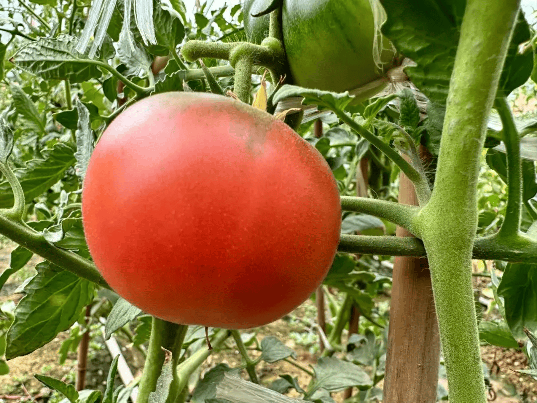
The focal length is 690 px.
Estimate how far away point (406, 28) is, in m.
0.205
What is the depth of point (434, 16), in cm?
20.0
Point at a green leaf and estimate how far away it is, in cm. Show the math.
Location: (46, 309)
Edges: (6, 357), (74, 274)
Span in the image = √((74 - 6)² + (357 - 274)²) = 107 px
Actual span ≈ 4.8 cm
Distance from the camera = focal length × actual span / span in the image = 690 × 4.8 / 107 = 31.0 cm
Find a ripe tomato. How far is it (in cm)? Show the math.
Location: (209, 210)
Edges: (88, 165), (331, 260)
Span in the image = √((331 - 88)² + (260 - 165)²) = 261 px
Actual span ≈ 7.9 cm
Distance from the camera = focal length × actual span / span in the image = 690 × 7.9 / 261 = 20.9 cm
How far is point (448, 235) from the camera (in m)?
0.211
